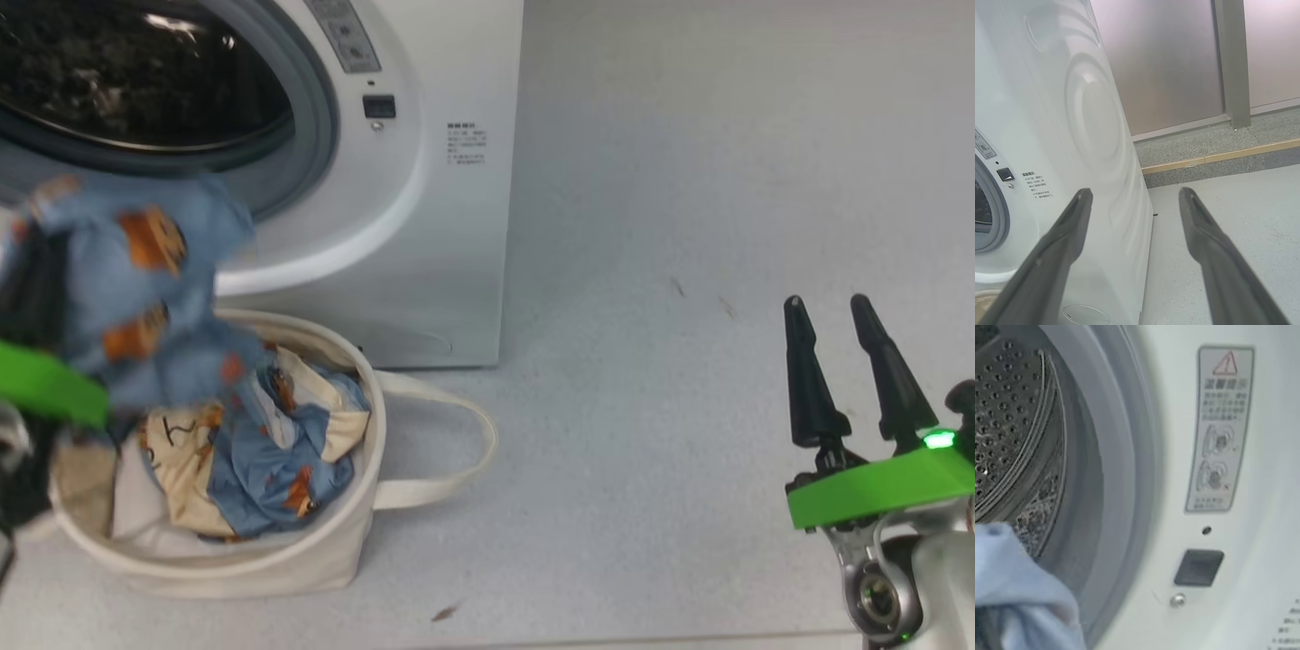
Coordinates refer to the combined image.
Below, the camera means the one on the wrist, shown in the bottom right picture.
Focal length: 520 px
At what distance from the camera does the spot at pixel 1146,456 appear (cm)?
About 26.0 centimetres from the camera.
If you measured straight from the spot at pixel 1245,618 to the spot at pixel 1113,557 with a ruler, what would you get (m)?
The distance is about 0.090 metres.
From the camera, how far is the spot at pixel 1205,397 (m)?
About 0.262 metres.
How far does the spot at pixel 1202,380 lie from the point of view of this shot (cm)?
That's 25.7 centimetres.
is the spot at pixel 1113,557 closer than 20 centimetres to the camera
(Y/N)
N
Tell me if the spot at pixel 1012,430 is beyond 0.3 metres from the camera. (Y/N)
Y
